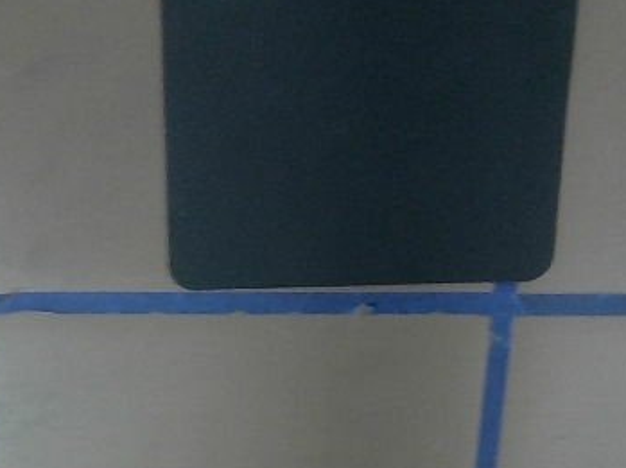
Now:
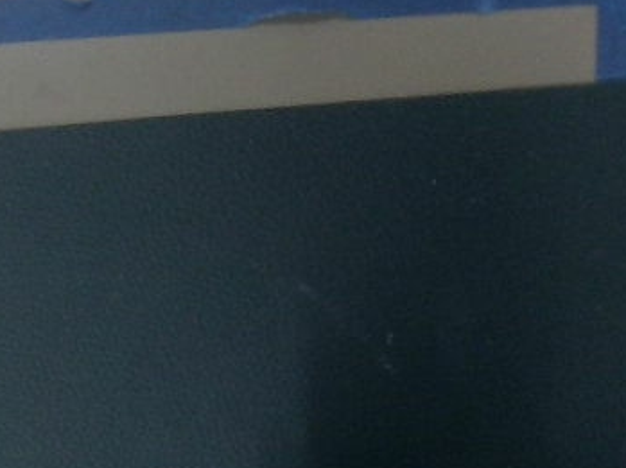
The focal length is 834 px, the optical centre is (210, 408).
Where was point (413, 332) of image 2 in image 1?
out of view
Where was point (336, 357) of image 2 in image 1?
out of view
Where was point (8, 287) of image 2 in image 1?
out of view
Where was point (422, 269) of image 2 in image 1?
out of view
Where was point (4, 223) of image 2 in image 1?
out of view
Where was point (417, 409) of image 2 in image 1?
out of view
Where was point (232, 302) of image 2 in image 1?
out of view
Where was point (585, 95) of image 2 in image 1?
out of view
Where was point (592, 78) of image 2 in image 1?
out of view
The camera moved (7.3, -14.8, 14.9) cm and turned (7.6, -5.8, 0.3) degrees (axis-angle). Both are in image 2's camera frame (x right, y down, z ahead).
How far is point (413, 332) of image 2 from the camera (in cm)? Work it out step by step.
Same point in image 1: out of view, so can't triangulate
Estimated depth ~ 18.3 cm
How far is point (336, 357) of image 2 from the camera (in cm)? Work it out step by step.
Same point in image 1: out of view, so can't triangulate
Estimated depth ~ 18.5 cm
